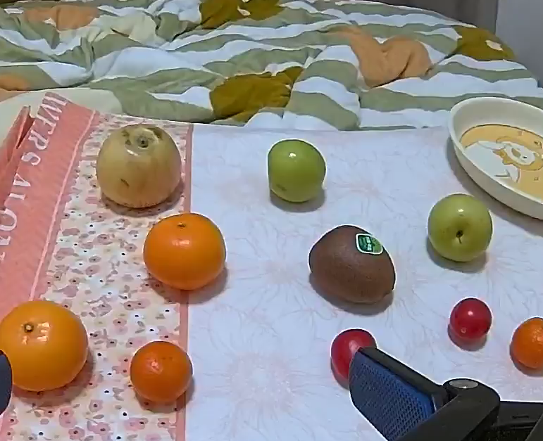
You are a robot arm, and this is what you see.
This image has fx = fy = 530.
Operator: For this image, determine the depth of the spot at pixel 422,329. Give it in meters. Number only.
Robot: 0.364
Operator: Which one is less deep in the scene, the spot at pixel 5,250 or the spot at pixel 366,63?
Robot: spot at pixel 5,250
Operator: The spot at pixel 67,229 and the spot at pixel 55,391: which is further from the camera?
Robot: spot at pixel 67,229
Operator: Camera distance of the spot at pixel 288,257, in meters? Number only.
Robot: 0.409
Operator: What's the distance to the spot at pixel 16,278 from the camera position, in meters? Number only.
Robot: 0.369
